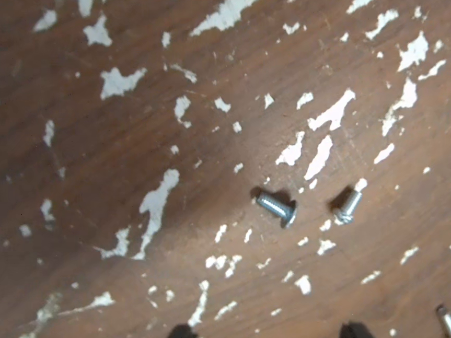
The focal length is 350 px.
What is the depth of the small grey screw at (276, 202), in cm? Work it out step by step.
Real size ~ 1.6 cm
Edges: (264, 191), (294, 219)
Size in the image = sqrt((294 - 264)**2 + (219 - 191)**2) = 41 px
Distance = focal length * real size / size in the image = 350 * 1.6 / 41 = 13.7 cm
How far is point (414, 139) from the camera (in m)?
0.153
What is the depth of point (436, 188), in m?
0.163
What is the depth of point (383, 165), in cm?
15.2
